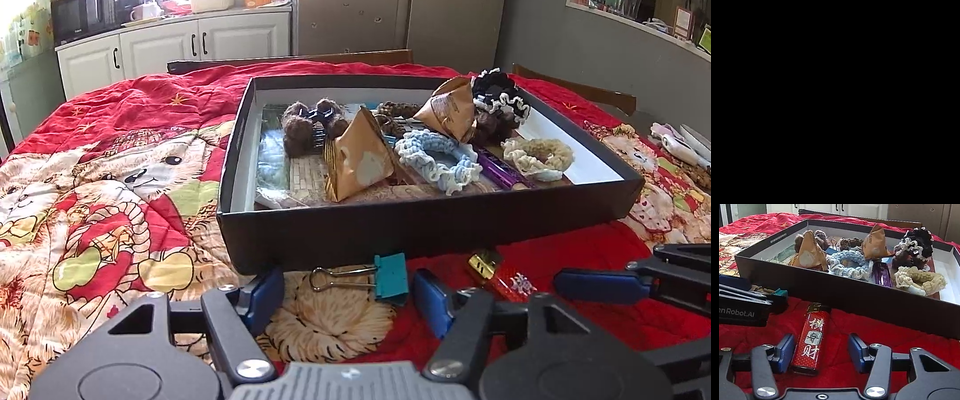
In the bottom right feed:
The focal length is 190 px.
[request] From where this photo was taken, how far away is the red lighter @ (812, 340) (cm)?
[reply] About 15.8 centimeters from the camera.
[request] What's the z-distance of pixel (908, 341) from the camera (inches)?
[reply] Pixel (908, 341) sits about 6.8 inches away.
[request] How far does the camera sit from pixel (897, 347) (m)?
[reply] Close to 0.166 meters.
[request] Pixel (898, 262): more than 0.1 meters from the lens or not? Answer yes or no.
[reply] Yes.
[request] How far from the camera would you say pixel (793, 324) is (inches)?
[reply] Around 7.3 inches.
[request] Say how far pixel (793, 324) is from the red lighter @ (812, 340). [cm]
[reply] Estimated: 3.7 centimeters.
